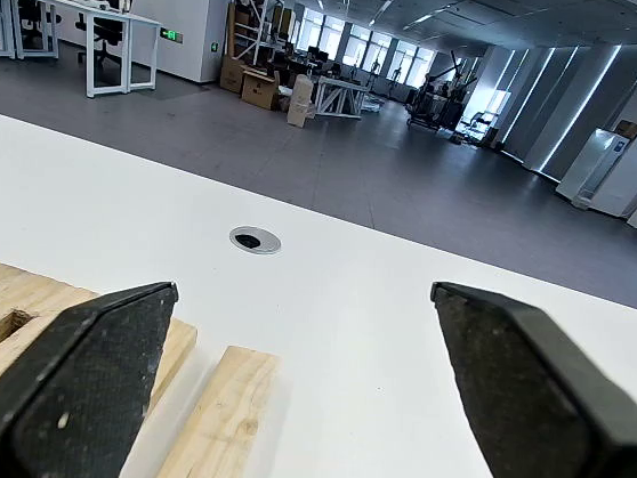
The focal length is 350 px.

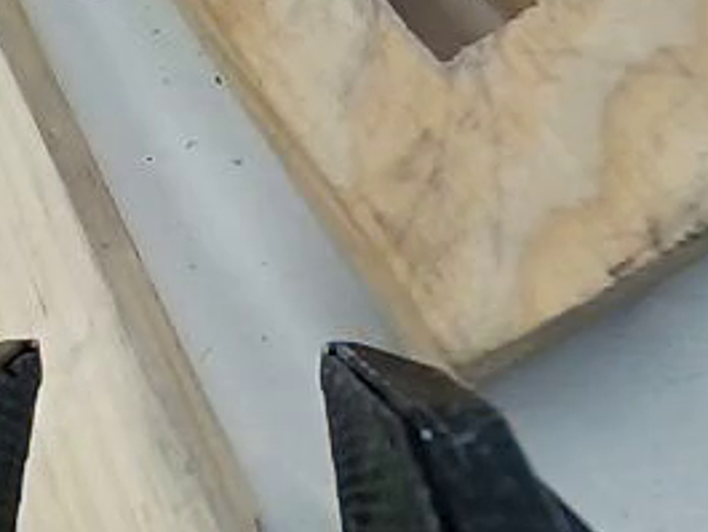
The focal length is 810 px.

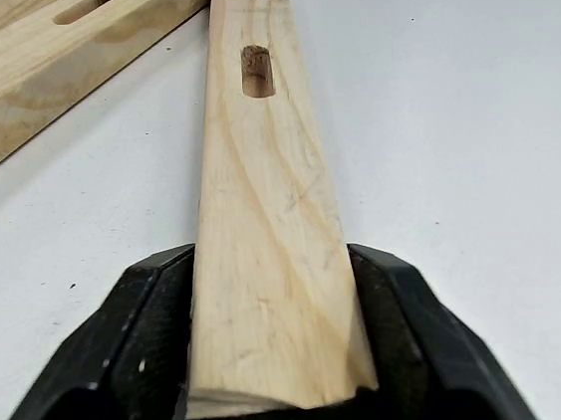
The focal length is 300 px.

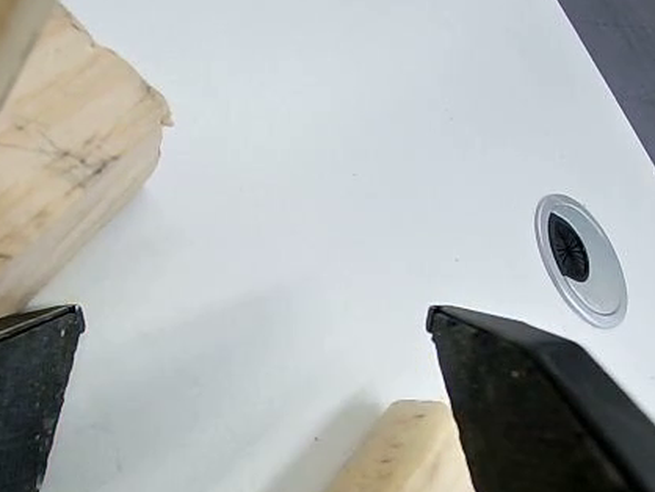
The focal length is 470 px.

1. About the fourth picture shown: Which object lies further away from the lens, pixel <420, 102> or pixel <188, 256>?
Pixel <420, 102>
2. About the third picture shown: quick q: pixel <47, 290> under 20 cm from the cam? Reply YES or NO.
YES
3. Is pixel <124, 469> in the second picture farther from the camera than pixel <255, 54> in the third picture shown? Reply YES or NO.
NO
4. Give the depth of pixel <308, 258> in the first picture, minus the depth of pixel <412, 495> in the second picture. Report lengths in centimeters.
31.7 cm
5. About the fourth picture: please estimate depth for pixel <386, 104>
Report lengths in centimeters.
18.3 cm
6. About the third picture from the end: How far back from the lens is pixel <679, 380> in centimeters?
11.6 cm
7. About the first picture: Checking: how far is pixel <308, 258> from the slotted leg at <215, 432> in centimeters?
23.7 cm
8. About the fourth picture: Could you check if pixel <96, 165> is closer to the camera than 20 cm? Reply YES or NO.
YES
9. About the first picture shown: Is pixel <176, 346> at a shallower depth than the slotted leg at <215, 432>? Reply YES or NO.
NO
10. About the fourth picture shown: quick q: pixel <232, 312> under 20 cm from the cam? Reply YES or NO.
YES
